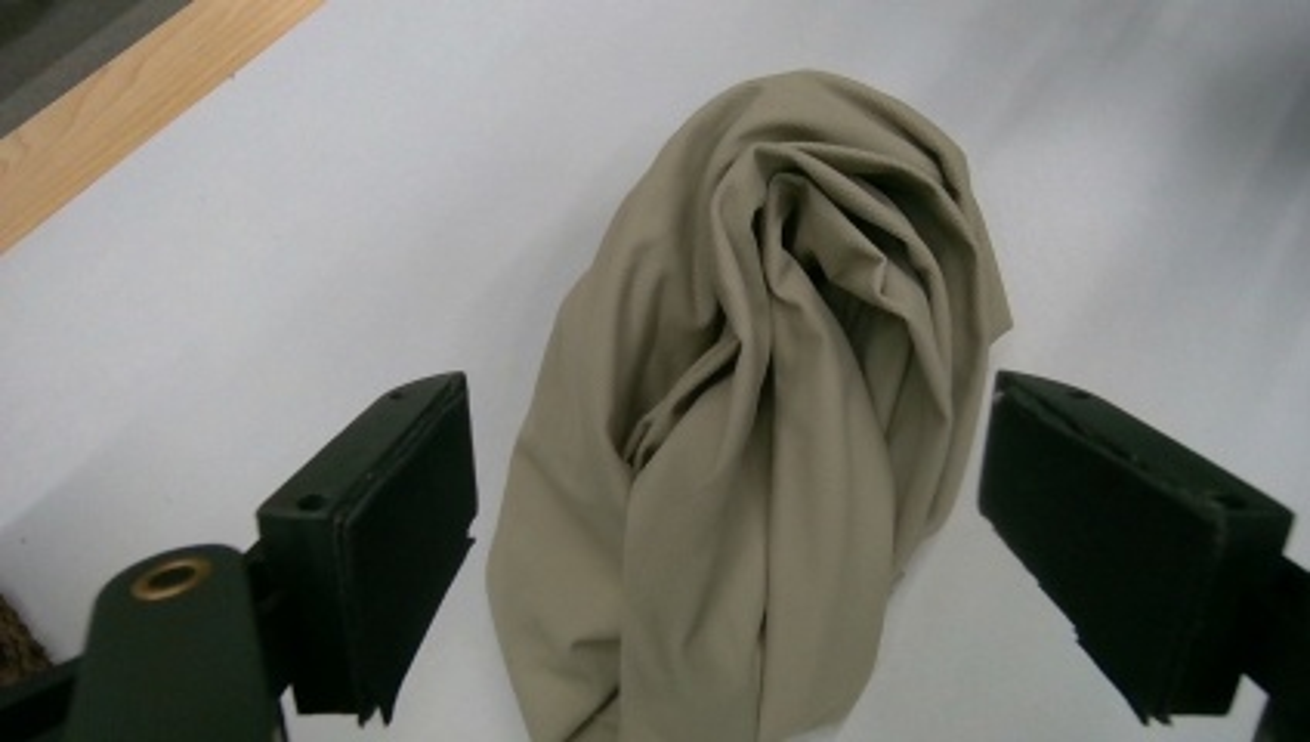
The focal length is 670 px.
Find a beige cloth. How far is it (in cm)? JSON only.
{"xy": [743, 449], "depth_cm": 17.6}
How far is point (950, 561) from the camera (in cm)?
23.5
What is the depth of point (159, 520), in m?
0.253
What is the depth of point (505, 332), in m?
0.277
